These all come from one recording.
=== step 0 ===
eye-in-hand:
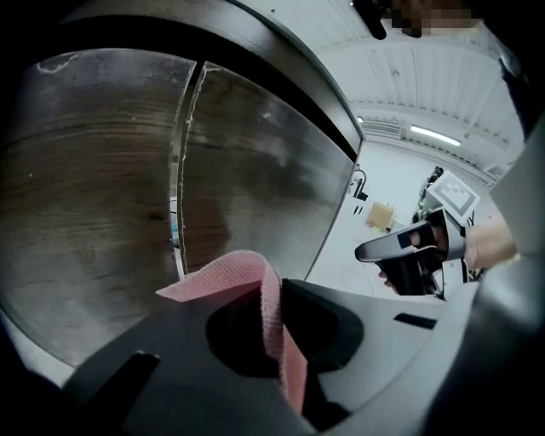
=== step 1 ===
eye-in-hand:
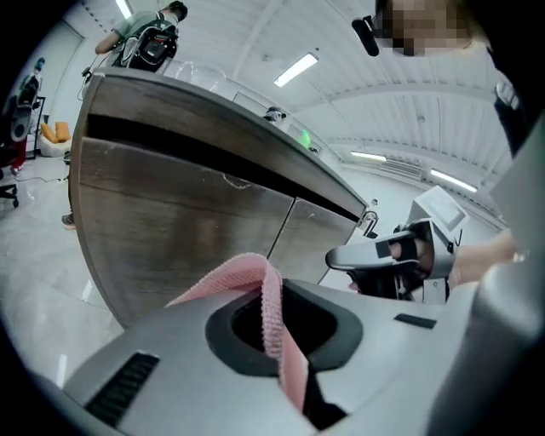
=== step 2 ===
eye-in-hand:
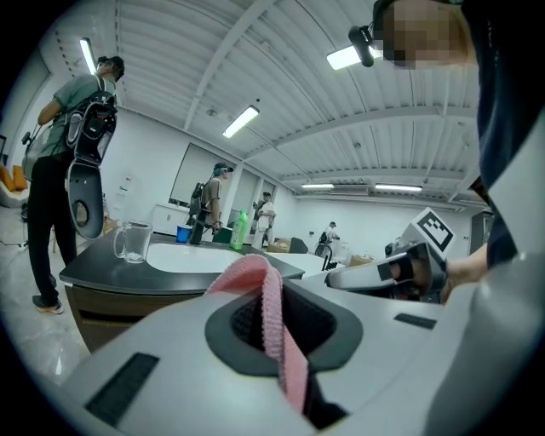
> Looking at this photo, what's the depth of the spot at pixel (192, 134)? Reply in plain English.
I'd say 2.63 m.
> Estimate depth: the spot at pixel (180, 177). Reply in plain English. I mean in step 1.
About 0.15 m from the camera.
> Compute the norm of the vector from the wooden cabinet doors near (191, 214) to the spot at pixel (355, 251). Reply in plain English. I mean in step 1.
approx 0.25 m
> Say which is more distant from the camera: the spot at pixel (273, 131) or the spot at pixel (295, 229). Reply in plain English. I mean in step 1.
The spot at pixel (295, 229) is more distant.
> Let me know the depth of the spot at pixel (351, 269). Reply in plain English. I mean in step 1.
Depth: 0.15 m.
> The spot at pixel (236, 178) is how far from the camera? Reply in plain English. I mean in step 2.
Roughly 3.89 m.
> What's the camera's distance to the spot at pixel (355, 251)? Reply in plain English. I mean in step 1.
About 0.15 m.
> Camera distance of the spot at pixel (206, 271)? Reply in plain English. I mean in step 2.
Roughly 0.37 m from the viewpoint.
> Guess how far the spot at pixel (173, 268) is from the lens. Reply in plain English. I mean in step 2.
Somewhere near 0.31 m.
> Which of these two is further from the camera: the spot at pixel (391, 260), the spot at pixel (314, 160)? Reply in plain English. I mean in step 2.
It would be the spot at pixel (314, 160).
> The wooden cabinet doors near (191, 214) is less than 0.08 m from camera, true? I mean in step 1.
No.
